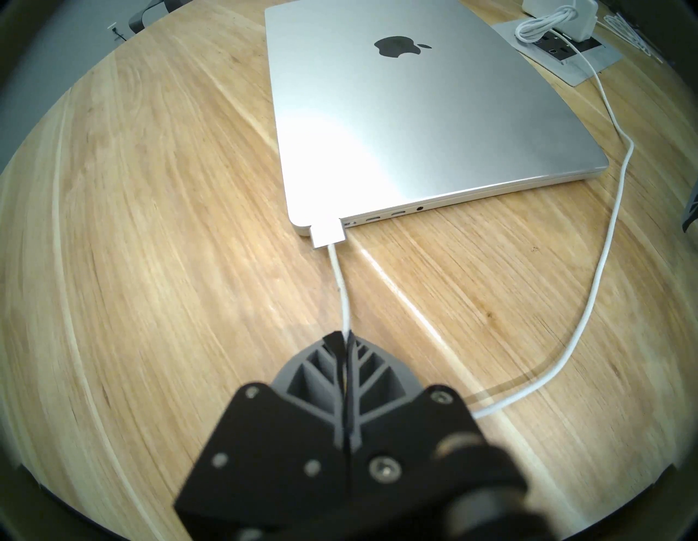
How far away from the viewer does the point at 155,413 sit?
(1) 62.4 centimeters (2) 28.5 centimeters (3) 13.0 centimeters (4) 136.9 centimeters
3

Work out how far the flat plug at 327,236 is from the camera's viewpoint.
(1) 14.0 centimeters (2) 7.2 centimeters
1

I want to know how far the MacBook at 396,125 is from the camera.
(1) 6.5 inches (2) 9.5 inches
1

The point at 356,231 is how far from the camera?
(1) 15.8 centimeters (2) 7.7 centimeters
1

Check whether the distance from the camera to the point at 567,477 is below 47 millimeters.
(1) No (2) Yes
1

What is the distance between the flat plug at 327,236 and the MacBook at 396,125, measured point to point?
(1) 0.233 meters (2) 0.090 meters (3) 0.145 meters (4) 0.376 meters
2

